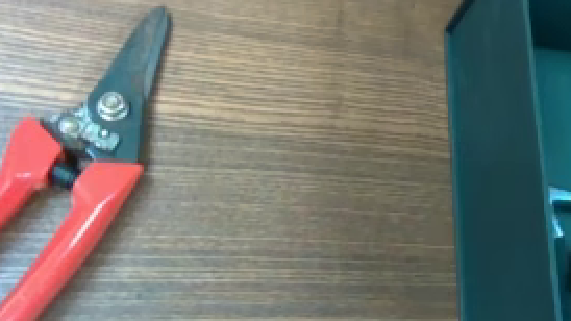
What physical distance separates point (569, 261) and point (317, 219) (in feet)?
0.41

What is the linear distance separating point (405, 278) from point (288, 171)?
2.80 inches

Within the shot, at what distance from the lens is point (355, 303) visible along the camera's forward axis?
293mm

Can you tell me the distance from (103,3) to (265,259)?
139mm

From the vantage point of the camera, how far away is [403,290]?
0.30 m

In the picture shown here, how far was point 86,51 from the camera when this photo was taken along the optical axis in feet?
1.05

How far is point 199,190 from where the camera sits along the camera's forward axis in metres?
0.30

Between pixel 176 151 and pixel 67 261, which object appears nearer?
pixel 67 261

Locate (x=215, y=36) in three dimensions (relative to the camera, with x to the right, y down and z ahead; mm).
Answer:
(-31, -58, 332)

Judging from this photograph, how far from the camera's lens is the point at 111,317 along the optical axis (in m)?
0.28

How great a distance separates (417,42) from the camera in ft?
1.14

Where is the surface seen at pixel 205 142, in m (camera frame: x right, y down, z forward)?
(-0.034, -0.008, 0.311)

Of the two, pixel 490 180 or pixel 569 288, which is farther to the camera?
pixel 569 288

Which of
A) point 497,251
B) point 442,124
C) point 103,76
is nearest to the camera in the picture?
point 497,251

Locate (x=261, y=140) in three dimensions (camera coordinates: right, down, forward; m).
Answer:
(-0.009, -0.009, 0.315)

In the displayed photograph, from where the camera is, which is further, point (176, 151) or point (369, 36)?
point (369, 36)

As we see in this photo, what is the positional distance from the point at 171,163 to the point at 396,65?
0.12 metres

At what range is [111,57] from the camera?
32.0cm

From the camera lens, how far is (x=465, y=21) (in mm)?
328

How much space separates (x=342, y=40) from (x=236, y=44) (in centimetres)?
5.2

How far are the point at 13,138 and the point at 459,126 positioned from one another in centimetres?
19.1

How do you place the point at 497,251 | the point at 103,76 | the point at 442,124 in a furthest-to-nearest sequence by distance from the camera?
the point at 442,124
the point at 103,76
the point at 497,251

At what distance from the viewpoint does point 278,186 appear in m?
0.31
